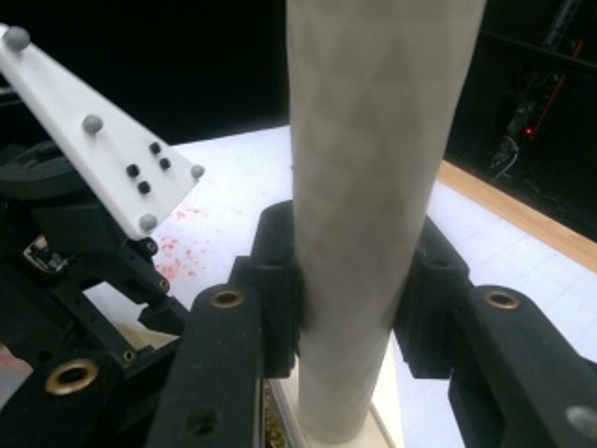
Say how far the surface at (28, 58) is from the cream brush handle located at (374, 187). 11.1 cm
Say how far the surface at (288, 183) is from the surface at (370, 211). 35.7 cm
Say how far the surface at (8, 66) is from the surface at (495, 25). 180.3 cm
Say how far the surface at (333, 221) is from the surface at (584, 217). 185.0 cm
